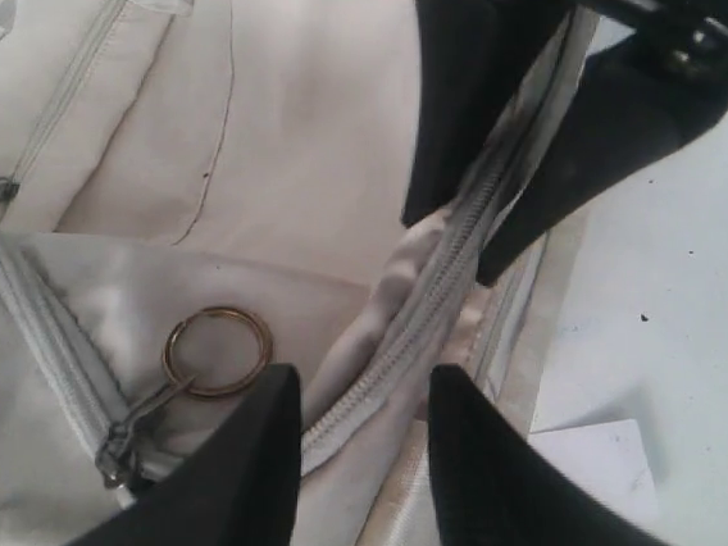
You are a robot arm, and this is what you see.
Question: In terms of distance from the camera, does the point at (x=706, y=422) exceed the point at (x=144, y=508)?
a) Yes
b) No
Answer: a

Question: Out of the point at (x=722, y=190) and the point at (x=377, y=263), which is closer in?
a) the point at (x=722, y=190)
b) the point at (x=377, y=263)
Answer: b

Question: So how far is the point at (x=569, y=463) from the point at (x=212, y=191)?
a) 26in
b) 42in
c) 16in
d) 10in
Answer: d

